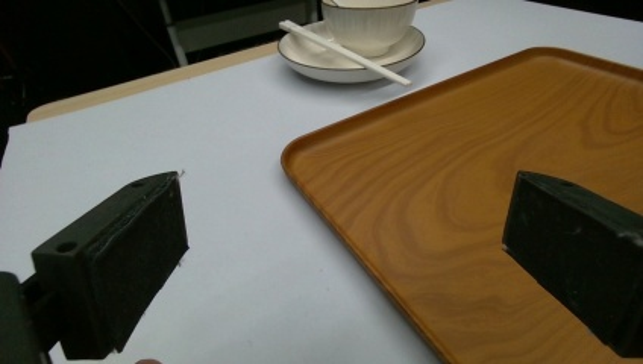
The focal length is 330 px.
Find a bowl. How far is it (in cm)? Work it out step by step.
Location: (367, 23)
Endpoints: (328, 28), (408, 28)
Size in the image = 408 − 328 = 80 px
True size ≈ 9.6 cm
Depth = focal length × true size / size in the image = 330 × 9.6 / 80 = 39.6 cm
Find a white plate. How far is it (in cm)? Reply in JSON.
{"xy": [301, 49], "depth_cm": 44.5}
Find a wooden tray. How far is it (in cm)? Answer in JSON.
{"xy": [402, 172], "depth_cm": 26.1}
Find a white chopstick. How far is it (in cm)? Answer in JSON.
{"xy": [287, 25], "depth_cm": 44.6}
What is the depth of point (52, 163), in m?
0.307
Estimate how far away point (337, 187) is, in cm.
25.2
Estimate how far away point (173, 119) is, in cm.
35.3
